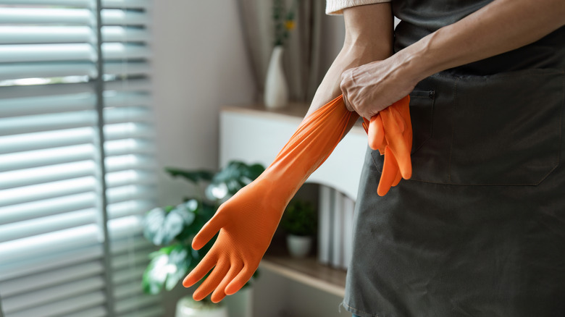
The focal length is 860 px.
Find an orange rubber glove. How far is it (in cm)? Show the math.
Position in the image: (264, 205)
Endpoints: (194, 298), (342, 98)
Span in the image = sqrt((342 - 194)^2 + (298 - 98)^2) = 249 px
Physical span ≈ 34.5 cm
Distance from the camera = focal length * physical span / span in the image = 860 * 34.5 / 249 = 119.2 cm
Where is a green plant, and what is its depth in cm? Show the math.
Position in the image: (188, 223)
Endpoints: (143, 289), (233, 161)
Span in the image = sqrt((233 - 143)^2 + (289 - 161)^2) = 156 px
Physical span ≈ 40.2 cm
Distance from the camera = focal length * physical span / span in the image = 860 * 40.2 / 156 = 221.6 cm
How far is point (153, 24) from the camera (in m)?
2.30
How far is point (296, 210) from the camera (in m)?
2.49
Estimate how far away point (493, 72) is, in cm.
120.8
